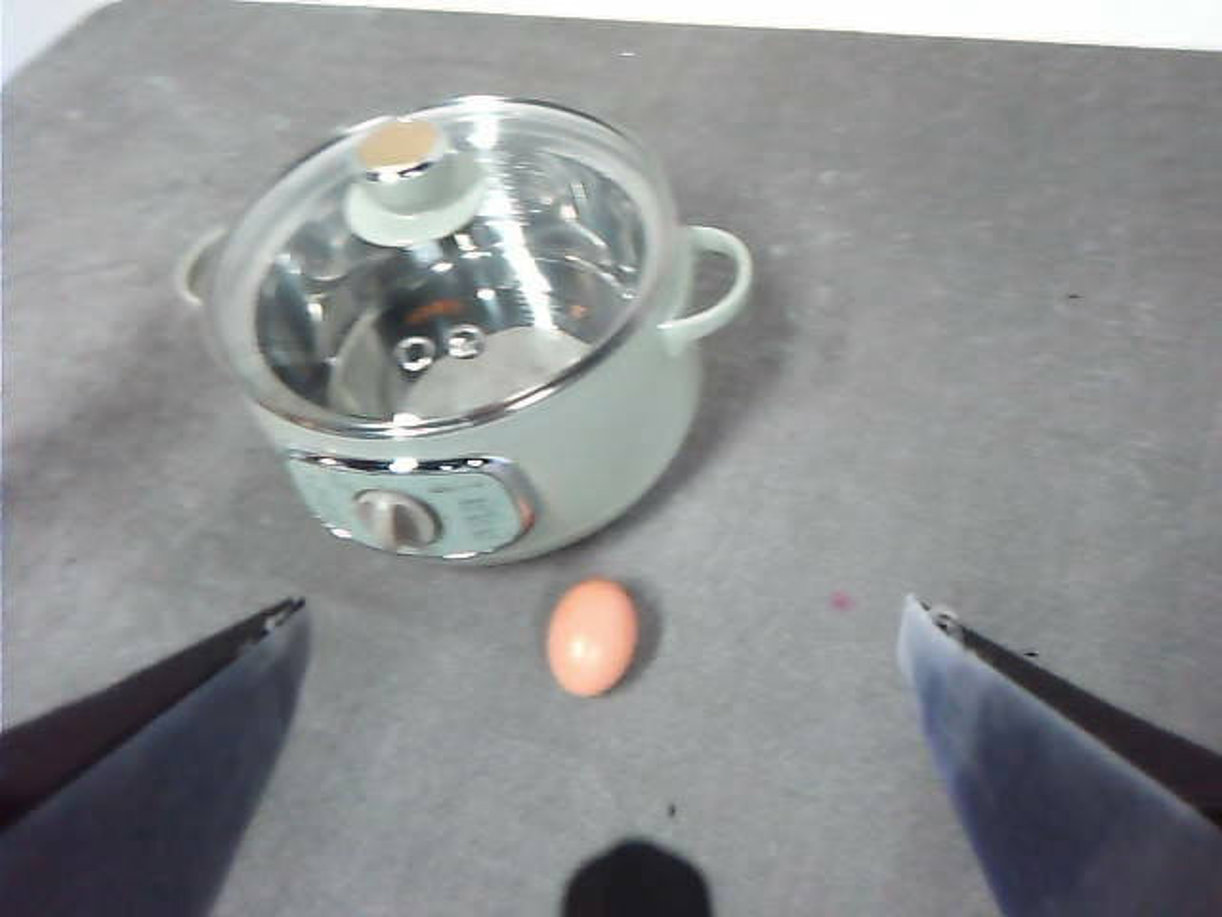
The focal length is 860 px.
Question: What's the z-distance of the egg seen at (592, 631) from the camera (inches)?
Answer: around 16.0 inches

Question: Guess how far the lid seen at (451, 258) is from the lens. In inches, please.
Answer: around 19.8 inches

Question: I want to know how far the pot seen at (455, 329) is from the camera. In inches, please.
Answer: around 21.0 inches

